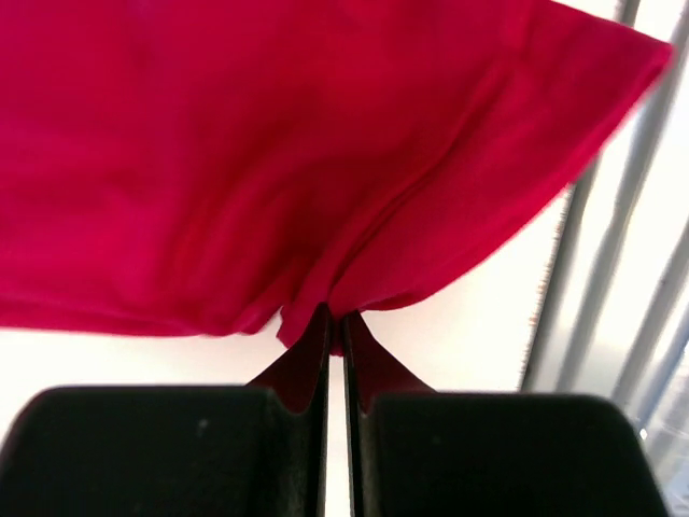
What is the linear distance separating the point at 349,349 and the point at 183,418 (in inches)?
2.89

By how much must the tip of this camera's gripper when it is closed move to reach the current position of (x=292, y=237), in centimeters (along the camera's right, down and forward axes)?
(-1.8, -2.8, 2.3)

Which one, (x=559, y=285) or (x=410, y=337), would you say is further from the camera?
(x=410, y=337)

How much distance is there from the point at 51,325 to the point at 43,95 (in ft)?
0.376

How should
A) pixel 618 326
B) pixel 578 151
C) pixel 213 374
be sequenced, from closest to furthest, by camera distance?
pixel 578 151 → pixel 618 326 → pixel 213 374

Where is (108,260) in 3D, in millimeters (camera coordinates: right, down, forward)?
(-104, 0, 185)

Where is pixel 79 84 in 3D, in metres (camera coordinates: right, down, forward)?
(-0.095, -0.063, 0.149)

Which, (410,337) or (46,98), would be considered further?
(410,337)

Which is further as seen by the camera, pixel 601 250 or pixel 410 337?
pixel 410 337

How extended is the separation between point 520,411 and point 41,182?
0.199m

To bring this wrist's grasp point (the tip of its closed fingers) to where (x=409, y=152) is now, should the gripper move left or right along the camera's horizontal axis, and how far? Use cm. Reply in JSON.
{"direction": "right", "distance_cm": 2.6}

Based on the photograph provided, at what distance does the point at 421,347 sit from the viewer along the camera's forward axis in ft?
0.687

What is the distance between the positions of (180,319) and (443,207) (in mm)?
129

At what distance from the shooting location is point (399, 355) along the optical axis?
0.214 meters

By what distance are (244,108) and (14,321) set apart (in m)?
0.166

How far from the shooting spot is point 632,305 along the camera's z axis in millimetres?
186

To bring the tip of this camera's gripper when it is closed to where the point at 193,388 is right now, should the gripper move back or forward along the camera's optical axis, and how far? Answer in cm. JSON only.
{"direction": "back", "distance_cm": 11.4}

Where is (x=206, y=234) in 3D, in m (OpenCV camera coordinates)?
(-0.058, -0.011, 0.175)

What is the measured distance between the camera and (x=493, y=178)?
148mm

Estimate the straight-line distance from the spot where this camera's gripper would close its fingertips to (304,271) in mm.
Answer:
33

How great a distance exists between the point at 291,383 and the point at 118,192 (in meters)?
0.132

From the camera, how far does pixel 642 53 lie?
0.415 feet

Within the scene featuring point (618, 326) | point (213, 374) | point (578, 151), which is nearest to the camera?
point (578, 151)

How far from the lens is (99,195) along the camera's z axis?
6.76 inches

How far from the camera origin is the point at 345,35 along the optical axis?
13.4 centimetres

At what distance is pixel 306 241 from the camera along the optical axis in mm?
173

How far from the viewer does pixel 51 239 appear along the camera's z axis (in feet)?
0.598
